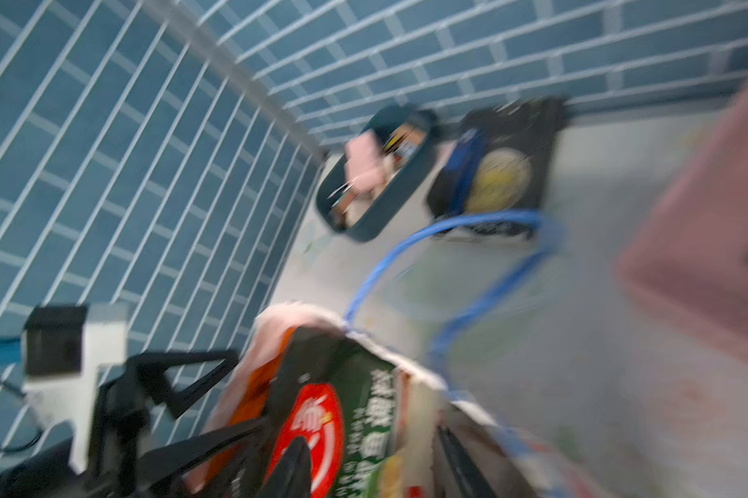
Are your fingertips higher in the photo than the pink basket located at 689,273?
no

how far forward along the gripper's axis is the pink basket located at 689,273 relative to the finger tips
0.225 meters

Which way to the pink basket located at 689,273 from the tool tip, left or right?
right

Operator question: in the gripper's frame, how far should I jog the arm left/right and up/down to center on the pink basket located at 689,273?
right 0.325 meters, then down 0.065 meters

